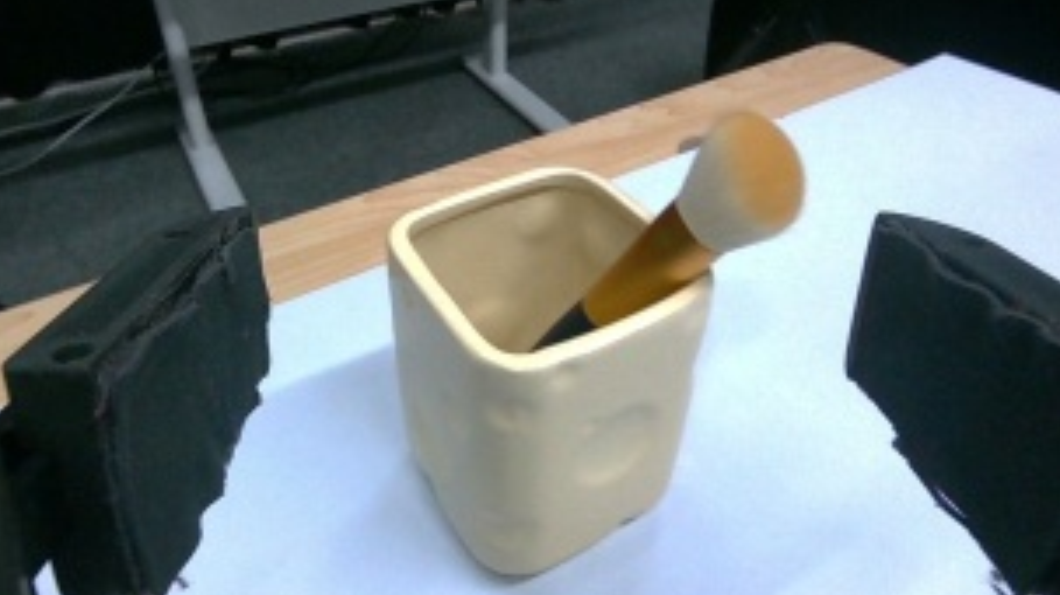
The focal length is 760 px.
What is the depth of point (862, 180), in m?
0.470
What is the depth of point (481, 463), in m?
0.228
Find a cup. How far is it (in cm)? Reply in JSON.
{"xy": [550, 362], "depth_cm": 19.8}
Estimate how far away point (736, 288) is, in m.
0.389
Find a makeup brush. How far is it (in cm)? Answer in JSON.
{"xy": [694, 225], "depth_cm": 21.1}
